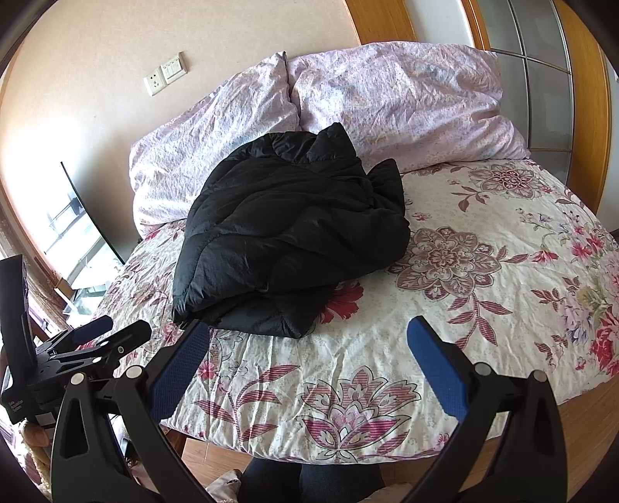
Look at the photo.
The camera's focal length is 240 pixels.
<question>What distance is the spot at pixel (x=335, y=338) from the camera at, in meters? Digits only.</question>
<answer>0.238</answer>
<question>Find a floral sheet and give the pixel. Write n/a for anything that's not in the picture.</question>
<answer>(x=483, y=278)</answer>
